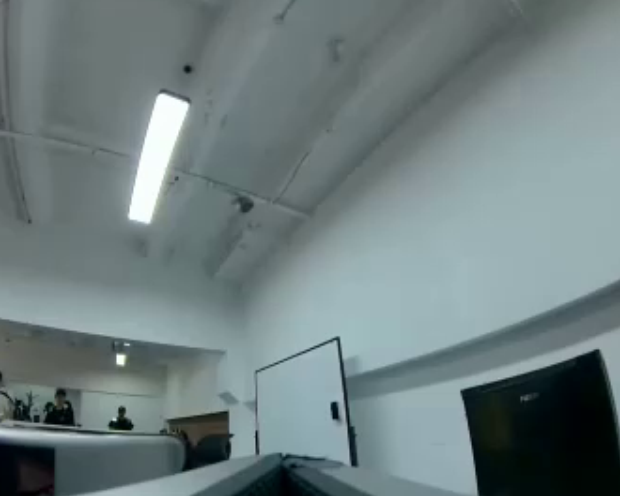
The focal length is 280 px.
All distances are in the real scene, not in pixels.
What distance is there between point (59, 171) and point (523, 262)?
3.625 m

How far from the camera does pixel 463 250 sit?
56.08 inches

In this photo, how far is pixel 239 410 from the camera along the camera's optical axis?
2877 mm

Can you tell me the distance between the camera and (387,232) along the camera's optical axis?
6.208ft

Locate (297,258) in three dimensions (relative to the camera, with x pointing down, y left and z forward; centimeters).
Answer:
(9.6, 11.5, 272.8)

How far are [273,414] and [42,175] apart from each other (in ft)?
10.568

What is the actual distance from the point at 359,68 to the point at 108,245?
319.9cm

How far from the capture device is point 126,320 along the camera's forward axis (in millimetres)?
2705

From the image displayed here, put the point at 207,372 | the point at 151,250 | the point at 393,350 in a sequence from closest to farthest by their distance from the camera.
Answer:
the point at 393,350
the point at 151,250
the point at 207,372

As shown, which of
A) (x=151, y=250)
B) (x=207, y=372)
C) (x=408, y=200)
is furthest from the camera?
(x=207, y=372)

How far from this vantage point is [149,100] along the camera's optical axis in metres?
1.959

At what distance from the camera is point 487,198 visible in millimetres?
1394

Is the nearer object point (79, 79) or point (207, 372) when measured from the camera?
point (79, 79)

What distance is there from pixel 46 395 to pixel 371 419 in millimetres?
6519

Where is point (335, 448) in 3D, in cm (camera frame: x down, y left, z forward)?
(119.6, -18.0, 144.5)

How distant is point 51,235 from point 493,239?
4.134m

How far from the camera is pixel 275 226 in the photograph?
2.887m

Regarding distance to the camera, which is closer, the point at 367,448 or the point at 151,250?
the point at 367,448

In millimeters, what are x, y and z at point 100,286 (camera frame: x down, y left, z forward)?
(340, 2362, 2714)

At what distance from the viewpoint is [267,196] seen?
8.654 ft

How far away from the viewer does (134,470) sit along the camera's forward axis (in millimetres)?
84

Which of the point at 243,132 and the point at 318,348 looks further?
the point at 243,132

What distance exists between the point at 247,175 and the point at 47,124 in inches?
71.70
